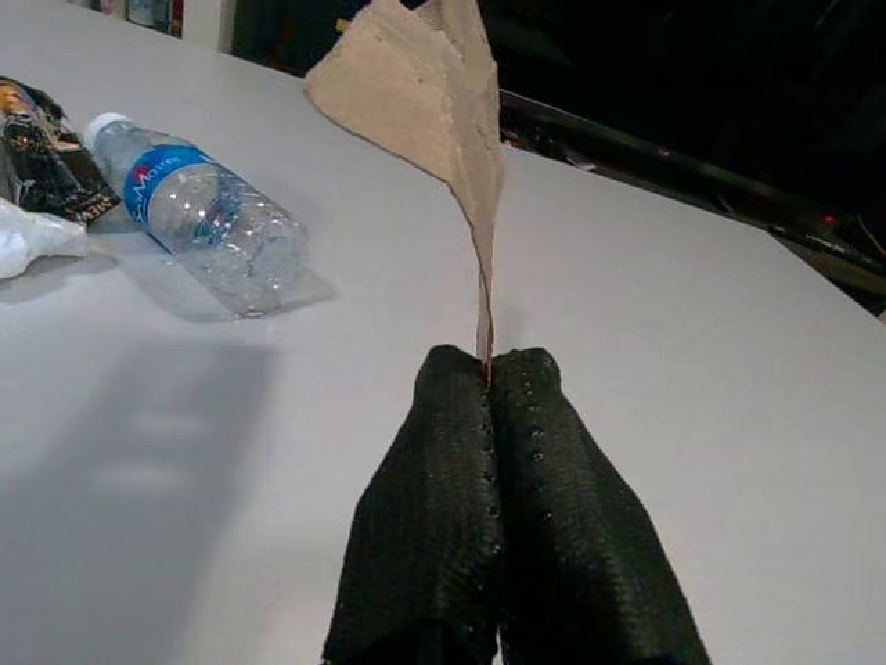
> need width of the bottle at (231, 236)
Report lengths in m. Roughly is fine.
Approximately 0.05 m.
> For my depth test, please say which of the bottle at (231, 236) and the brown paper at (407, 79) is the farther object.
The bottle.
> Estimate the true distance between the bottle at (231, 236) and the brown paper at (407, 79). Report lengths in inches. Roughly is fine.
Approximately 7 in.
